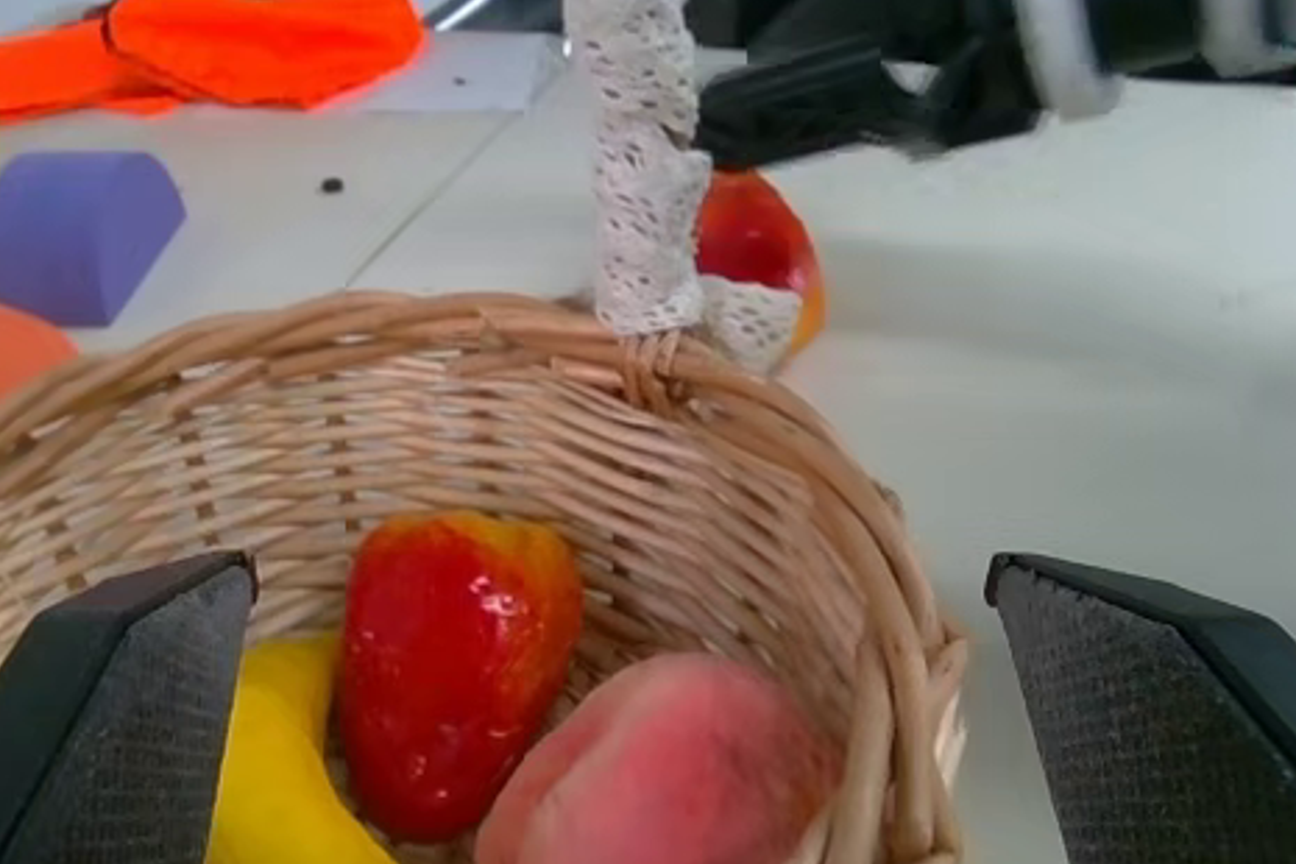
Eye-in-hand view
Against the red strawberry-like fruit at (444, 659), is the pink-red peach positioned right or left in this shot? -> Right.
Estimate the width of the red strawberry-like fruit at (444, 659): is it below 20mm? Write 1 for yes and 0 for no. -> 0
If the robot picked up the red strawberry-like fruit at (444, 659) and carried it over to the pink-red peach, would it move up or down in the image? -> Down.
